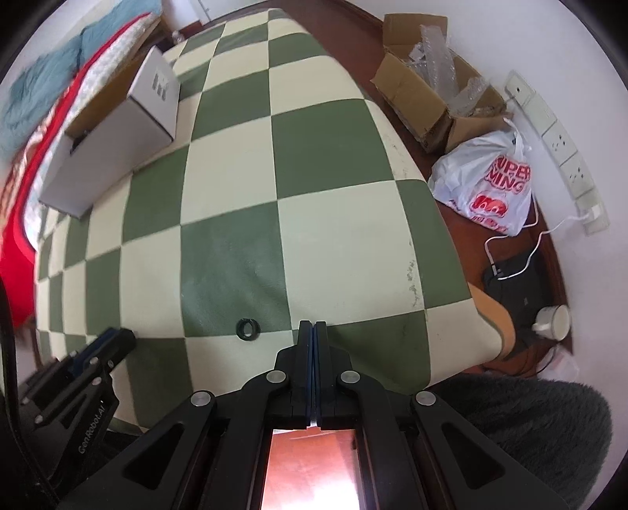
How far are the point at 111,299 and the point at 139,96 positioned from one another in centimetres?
17.7

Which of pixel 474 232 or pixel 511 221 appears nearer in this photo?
pixel 511 221

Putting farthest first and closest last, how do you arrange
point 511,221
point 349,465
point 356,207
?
point 349,465 → point 511,221 → point 356,207

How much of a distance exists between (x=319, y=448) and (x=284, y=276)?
23.59 inches

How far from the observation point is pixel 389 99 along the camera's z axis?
22.14 inches

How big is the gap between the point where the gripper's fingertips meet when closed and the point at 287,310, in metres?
0.021

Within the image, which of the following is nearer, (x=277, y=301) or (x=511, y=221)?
(x=277, y=301)

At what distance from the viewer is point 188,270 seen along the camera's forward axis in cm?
15.2

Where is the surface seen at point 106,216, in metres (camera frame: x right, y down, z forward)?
(-0.215, -0.053, 0.181)

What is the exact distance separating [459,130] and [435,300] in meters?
0.546

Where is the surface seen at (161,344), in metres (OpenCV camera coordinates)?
(-0.110, 0.057, 0.146)

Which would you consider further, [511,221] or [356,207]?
[511,221]

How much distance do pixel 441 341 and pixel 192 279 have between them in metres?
0.162

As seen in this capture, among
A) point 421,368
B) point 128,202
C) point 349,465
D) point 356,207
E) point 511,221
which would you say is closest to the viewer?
point 421,368

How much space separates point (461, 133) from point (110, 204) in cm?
68.5

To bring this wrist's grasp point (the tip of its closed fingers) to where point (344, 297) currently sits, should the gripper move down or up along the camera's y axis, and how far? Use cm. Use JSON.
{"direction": "up", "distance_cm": 1.9}

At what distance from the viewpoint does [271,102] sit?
169 millimetres

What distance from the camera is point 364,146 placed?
5.84 inches

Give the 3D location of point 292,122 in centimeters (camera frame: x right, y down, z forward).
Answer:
(-1.5, -11.0, 16.1)

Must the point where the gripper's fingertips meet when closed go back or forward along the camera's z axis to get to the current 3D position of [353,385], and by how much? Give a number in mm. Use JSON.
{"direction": "back", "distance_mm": 56}

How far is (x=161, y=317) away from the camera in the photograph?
149 millimetres

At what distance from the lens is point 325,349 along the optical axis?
0.095 meters

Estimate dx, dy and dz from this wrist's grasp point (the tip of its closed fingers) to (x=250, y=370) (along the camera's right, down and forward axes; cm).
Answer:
(-3.9, 2.7, 0.5)

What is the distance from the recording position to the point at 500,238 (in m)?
0.521

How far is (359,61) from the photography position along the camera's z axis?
2.403 feet

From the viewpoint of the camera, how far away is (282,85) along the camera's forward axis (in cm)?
17.2

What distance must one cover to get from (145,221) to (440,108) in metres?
0.608
